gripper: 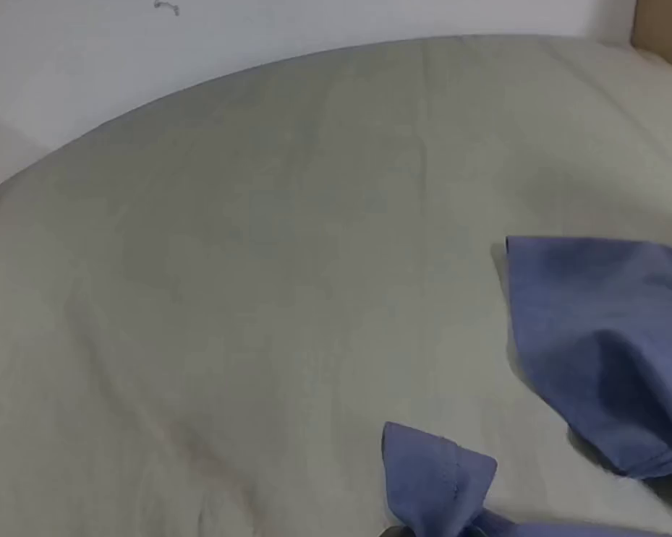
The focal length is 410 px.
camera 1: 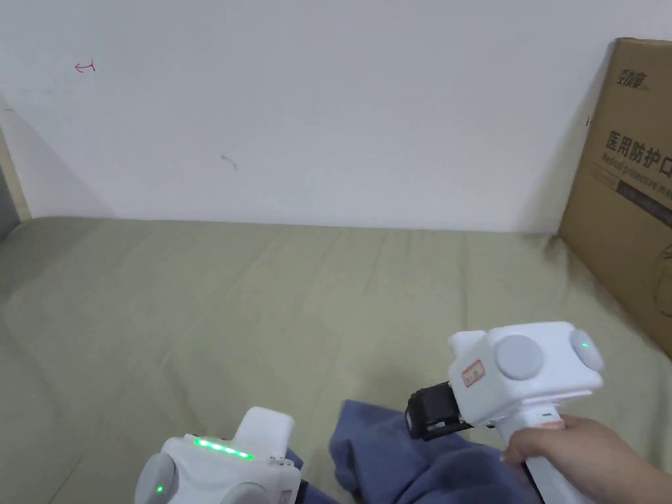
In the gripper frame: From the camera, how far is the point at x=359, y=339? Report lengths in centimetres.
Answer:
18.4 cm
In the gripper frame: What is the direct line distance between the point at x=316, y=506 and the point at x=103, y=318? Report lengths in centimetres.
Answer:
19.0 cm
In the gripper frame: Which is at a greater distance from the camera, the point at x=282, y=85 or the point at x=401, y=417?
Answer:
the point at x=282, y=85
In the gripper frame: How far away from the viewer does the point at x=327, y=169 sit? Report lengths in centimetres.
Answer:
31.5 cm
